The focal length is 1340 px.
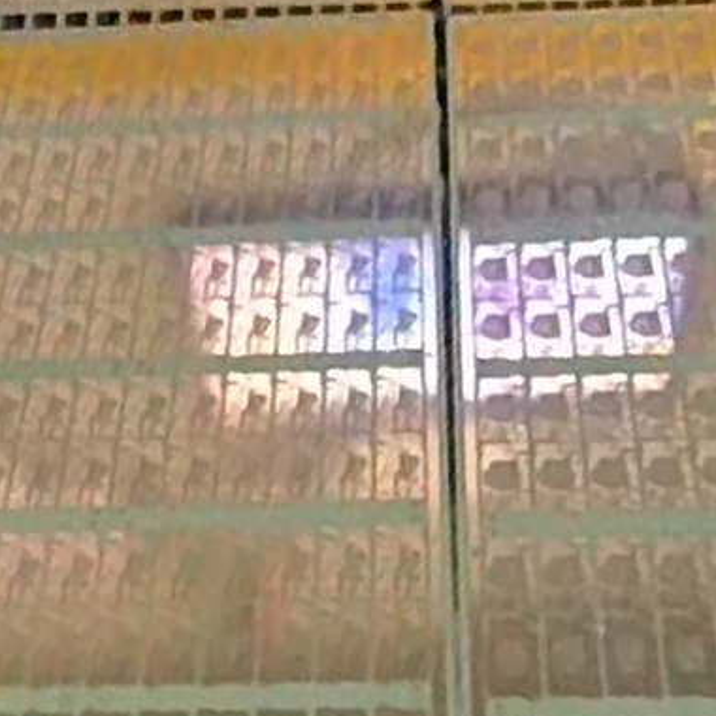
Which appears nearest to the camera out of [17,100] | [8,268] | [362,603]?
[362,603]

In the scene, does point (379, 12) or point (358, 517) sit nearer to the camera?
point (358, 517)

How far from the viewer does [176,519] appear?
0.606 metres

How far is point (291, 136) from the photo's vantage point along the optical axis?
75.5 centimetres

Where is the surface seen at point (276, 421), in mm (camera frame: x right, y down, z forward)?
(-39, 30, 638)

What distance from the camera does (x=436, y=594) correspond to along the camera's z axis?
0.576 m

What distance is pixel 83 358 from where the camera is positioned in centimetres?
66.6

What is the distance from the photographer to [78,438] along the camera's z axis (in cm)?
63.7

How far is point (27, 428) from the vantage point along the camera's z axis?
0.642 m

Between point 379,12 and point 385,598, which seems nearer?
point 385,598

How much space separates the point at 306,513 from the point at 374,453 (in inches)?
1.72

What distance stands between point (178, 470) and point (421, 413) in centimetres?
11.7

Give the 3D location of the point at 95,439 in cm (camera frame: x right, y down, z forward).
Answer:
(-12.4, 3.9, 63.5)

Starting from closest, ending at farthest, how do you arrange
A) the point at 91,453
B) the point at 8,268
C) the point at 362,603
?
the point at 362,603 → the point at 91,453 → the point at 8,268

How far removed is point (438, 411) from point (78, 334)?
0.188 metres

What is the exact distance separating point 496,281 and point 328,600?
0.645 feet

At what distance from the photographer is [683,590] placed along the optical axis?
56.9 centimetres

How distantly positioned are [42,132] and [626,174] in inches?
13.15

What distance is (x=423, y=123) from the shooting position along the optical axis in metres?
0.751

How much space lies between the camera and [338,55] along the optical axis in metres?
0.795

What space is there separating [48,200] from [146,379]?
0.146 meters

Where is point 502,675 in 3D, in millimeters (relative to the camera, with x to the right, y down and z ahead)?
(59, 131, 554)
